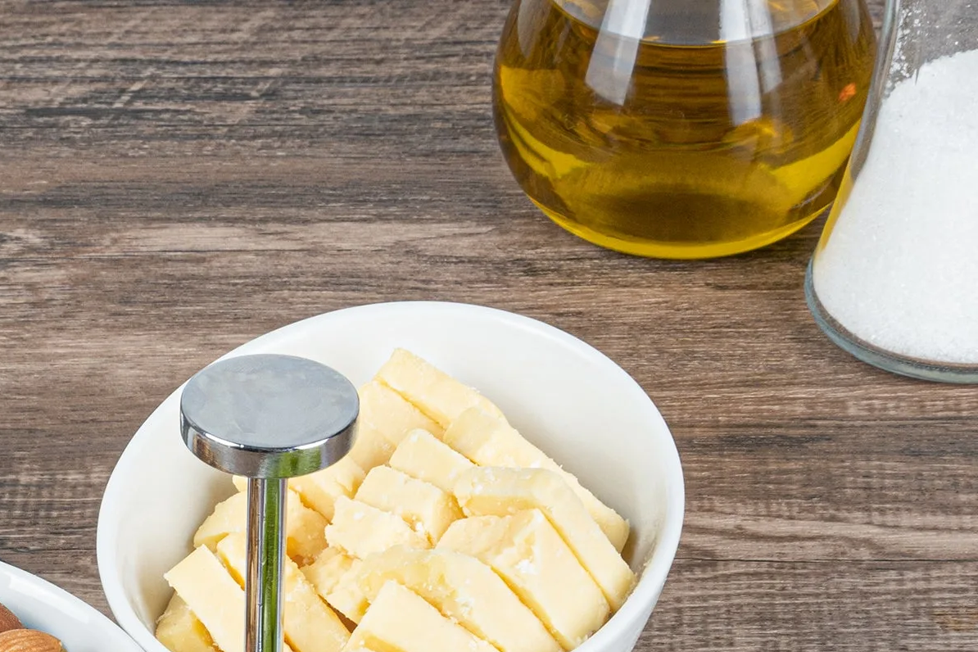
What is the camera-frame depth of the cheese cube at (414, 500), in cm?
113.5
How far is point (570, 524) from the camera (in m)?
1.13
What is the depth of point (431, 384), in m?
1.16
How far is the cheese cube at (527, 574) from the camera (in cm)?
111.7
